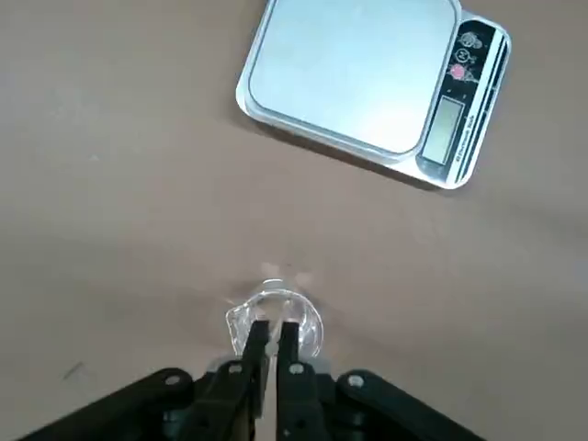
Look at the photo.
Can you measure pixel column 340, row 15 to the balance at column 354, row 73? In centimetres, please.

4.6 cm

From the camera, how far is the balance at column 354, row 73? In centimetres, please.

27.0 cm

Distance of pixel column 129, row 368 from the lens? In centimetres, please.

28.9 cm

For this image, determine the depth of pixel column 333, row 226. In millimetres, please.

302 mm

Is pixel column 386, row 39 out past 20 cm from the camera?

yes

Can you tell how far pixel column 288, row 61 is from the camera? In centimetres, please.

26.6 cm

